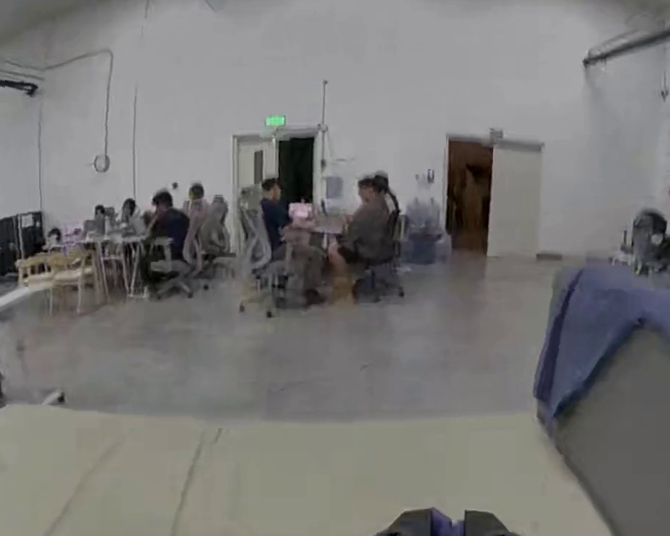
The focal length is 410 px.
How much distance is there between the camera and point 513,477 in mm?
811

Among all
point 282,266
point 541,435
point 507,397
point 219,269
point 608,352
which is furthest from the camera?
point 219,269

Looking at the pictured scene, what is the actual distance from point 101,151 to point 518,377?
787.3 centimetres

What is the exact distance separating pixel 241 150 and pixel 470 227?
4110 mm

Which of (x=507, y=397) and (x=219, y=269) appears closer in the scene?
(x=507, y=397)

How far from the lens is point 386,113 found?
6.534m

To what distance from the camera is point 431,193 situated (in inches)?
263.61

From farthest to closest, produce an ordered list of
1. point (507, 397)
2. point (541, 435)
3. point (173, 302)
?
1. point (173, 302)
2. point (507, 397)
3. point (541, 435)

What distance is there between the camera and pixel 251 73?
660.9 cm

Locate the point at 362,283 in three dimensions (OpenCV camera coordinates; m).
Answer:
(0.296, 0.174, 4.563)

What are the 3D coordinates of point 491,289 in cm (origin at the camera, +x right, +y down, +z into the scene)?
(185.6, 23.5, 465.4)

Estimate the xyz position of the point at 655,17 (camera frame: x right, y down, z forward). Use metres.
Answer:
(5.682, -5.377, 5.500)

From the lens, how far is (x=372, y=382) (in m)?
2.508

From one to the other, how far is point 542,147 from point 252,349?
19.335 feet

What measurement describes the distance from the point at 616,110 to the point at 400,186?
14.040 ft

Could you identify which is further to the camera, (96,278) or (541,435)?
(96,278)

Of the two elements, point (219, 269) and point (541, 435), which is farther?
point (219, 269)

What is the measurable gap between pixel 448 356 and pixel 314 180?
4657mm

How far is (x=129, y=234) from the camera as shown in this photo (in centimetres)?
491.1

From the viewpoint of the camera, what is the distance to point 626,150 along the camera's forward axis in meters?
6.130

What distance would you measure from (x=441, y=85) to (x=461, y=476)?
21.979 ft

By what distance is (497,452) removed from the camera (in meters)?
0.918

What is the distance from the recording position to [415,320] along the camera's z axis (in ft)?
11.950
